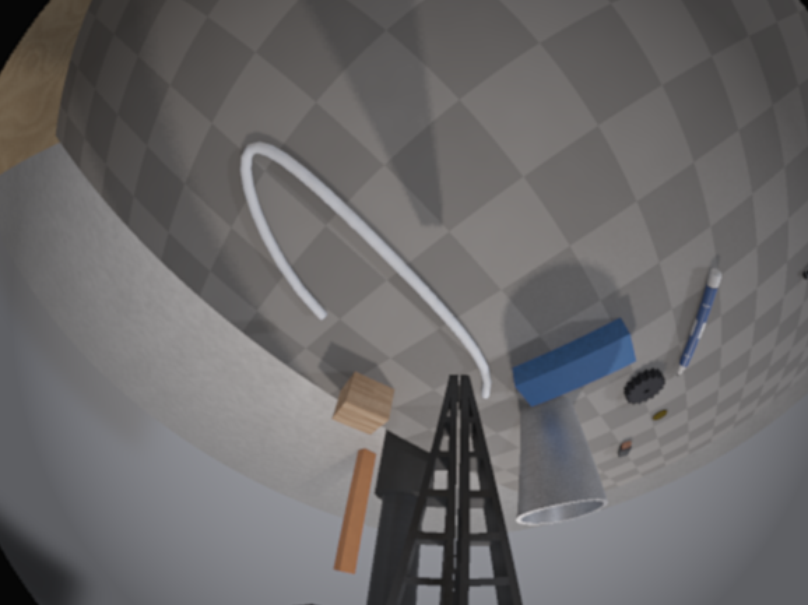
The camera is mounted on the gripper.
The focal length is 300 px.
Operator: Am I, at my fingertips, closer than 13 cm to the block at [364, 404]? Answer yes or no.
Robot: yes
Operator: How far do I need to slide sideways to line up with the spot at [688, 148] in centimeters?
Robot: 12.4 to the right
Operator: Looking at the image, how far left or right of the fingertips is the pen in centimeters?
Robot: 19.0 to the right
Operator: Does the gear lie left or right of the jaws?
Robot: right
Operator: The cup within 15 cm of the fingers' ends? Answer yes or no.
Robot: yes
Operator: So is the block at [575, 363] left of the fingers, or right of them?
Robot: right
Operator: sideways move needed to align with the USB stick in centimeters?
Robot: 22.9 to the right
